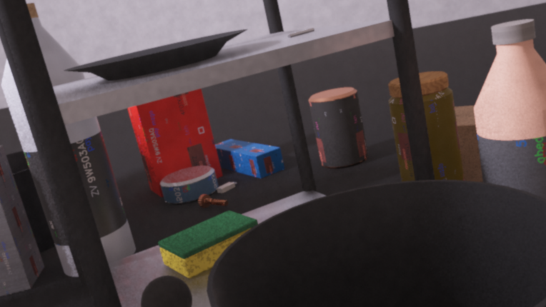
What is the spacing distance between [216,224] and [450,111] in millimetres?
276

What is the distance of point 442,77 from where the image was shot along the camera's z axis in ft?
1.919

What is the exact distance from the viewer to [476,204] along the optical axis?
0.377m

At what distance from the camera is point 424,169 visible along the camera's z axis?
1.669ft

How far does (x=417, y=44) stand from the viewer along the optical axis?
7.029 ft

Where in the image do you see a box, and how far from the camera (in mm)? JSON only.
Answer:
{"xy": [174, 136], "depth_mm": 904}

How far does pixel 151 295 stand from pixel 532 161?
314mm

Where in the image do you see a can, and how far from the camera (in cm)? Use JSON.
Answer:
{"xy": [189, 185], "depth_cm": 83.7}

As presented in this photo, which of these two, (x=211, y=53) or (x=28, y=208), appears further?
(x=28, y=208)

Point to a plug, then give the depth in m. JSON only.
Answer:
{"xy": [226, 187], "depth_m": 0.864}

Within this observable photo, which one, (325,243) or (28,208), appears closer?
(325,243)

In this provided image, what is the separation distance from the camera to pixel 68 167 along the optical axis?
0.376 m

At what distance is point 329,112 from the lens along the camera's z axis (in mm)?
828

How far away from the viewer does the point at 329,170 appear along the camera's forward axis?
2.813ft

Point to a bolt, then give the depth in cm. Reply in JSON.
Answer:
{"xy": [207, 201], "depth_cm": 80.2}

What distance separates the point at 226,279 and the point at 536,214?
0.188m

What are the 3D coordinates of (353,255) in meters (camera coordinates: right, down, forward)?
(0.059, 0.076, 0.420)

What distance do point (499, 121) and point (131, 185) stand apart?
2.413 feet

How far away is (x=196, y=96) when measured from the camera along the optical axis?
912 mm

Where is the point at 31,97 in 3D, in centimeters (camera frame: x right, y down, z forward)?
(-15.3, -3.6, 36.3)
